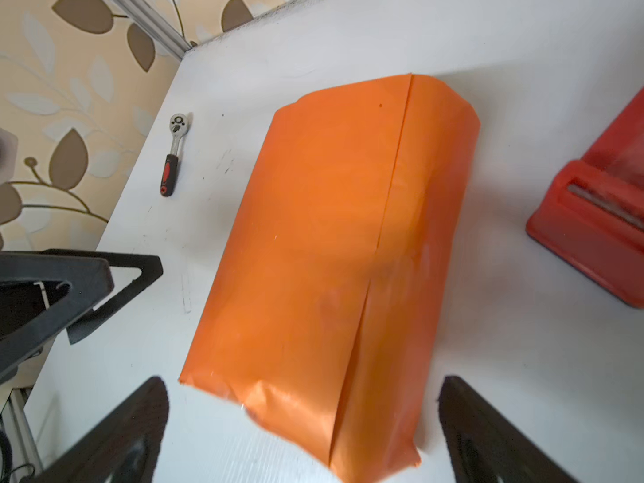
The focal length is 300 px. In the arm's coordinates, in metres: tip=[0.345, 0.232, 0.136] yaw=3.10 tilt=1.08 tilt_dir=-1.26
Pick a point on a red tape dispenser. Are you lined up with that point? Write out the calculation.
Red tape dispenser: at (626, 216)
Spot straight below the gripper: (361, 394)
Gap right in the image: about 0.109 m
Gap up in the image: about 0.054 m
Image right, in the arm's axes = (cos(yaw), sin(yaw)) = (cos(3.10), sin(3.10)) = (-0.999, 0.042)
Image up, in the arm's axes = (-sin(yaw), cos(yaw)) = (-0.042, -0.999)
Move = gap right * image right + gap up * image up = 0.109 * (-0.999, 0.042) + 0.054 * (-0.042, -0.999) = (-0.111, -0.049) m
Goal = tip + move = (0.345, 0.232) + (-0.111, -0.049) = (0.234, 0.183) m
Length of the move = sqrt((-0.111)^2 + (-0.049)^2) = 0.121 m
Lined up (within 0.02 m)? 0.121 >= 0.02, so no
